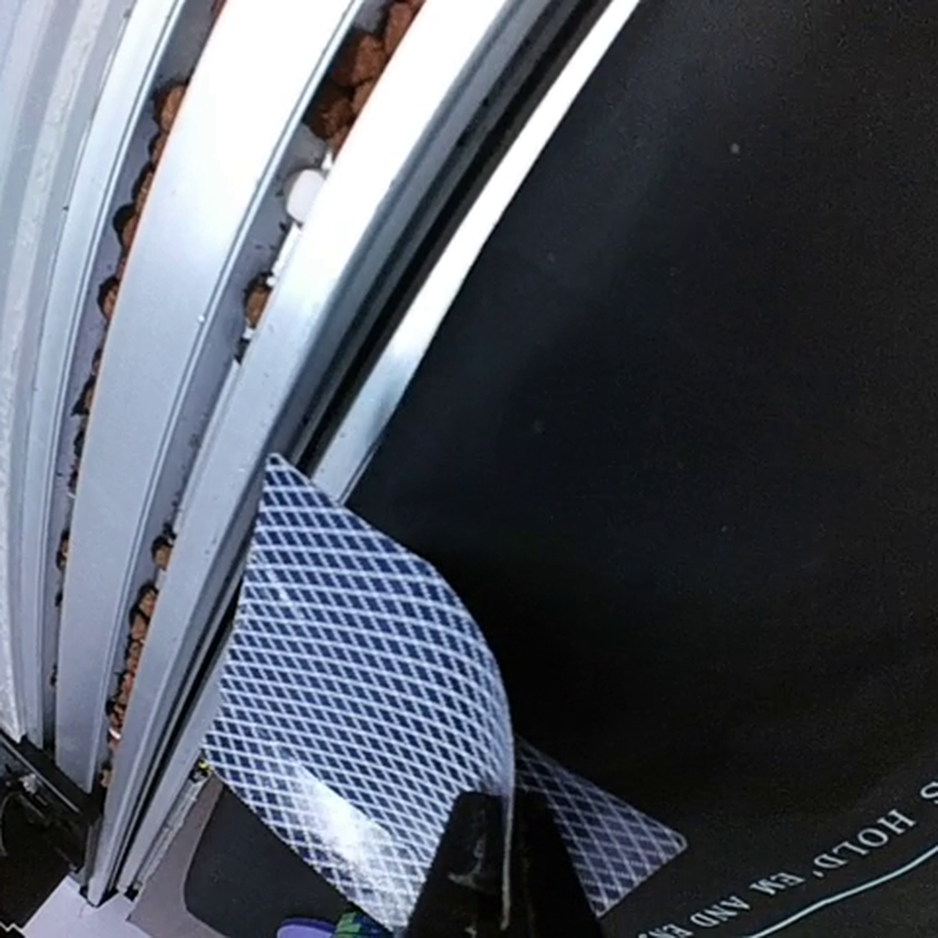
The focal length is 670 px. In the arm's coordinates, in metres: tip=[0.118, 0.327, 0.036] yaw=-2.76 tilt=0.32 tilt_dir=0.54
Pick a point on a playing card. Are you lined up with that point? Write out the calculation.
Playing card: at (356, 706)
Going straight down, the gripper lands at: (532, 742)
Offset right in the picture: about -0.026 m
Offset up in the picture: about 0.009 m
Picture right, in the arm's axes = (cos(yaw), sin(yaw)) = (cos(-2.76), sin(-2.76)) = (-0.928, -0.372)
Picture up, in the arm's axes = (-sin(yaw), cos(yaw)) = (0.372, -0.928)
Move = offset right * picture right + offset up * picture up = -0.026 * (-0.928, -0.372) + 0.009 * (0.372, -0.928) = (0.027, 0.001) m
Goal = tip + move = (0.118, 0.327) + (0.027, 0.001) = (0.145, 0.328) m
Distance to move = sqrt(0.027^2 + 0.001^2) = 0.027 m
Lined up (within 0.02 m)? 0.027 >= 0.02, so no
